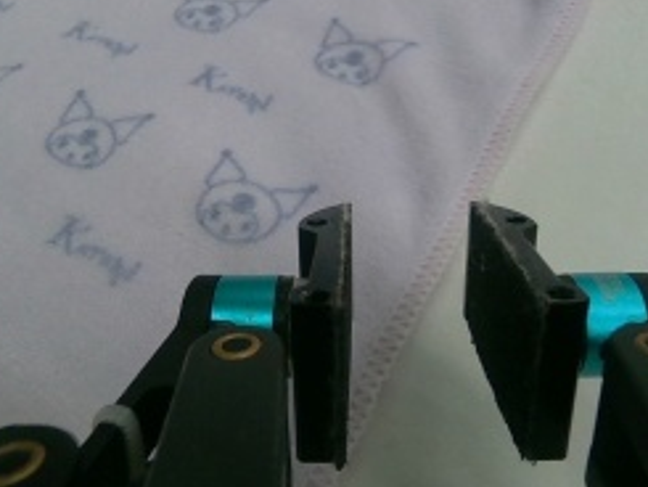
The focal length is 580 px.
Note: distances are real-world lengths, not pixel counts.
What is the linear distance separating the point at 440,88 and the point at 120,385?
11.4cm

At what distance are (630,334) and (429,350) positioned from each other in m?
0.06

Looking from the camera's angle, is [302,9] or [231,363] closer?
[231,363]

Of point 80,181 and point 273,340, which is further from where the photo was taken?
point 80,181

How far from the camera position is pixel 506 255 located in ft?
0.27

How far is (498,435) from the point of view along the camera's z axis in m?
0.12

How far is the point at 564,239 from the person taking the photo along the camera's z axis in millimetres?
135

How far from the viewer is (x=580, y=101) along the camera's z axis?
0.512 ft

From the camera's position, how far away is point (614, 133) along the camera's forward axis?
15.0cm

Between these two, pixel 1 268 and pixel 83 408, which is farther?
pixel 1 268

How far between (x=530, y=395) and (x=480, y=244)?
29 mm

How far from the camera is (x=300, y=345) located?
73 millimetres

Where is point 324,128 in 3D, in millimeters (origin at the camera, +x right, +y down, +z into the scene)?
(0, -32, 159)

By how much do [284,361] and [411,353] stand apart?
61 millimetres

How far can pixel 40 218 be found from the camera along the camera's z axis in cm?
14.4

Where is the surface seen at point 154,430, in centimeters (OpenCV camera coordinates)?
(-1.9, 2.1, 6.7)

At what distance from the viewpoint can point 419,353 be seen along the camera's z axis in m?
0.12

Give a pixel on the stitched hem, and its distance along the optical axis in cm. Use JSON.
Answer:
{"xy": [480, 165], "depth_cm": 14.8}
